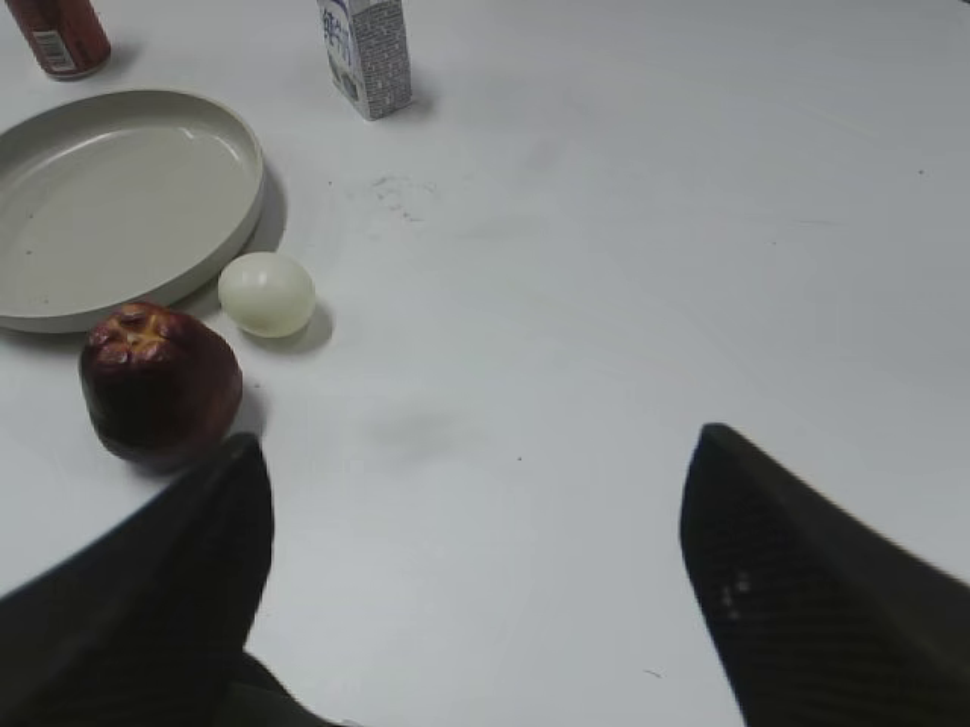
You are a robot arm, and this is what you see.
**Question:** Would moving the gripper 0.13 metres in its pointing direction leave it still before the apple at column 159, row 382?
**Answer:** yep

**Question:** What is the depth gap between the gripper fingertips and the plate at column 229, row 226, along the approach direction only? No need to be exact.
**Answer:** For the fingertips to be even with the plate at column 229, row 226, the arm must advance 0.34 metres.

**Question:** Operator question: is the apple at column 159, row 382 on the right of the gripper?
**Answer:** nope

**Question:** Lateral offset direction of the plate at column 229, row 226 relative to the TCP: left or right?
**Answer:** With respect to the fingers, the plate at column 229, row 226 is located on the left.

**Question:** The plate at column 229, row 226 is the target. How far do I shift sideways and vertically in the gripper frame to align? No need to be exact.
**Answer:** To line the gripper up with the plate at column 229, row 226 in its own frame, it should move 0.15 metres left and 0.05 metres down.

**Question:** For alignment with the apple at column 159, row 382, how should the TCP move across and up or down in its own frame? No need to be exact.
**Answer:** Aligning the claw with the apple at column 159, row 382 in the end effector's frame takes 0.13 metres left and 0.07 metres down.

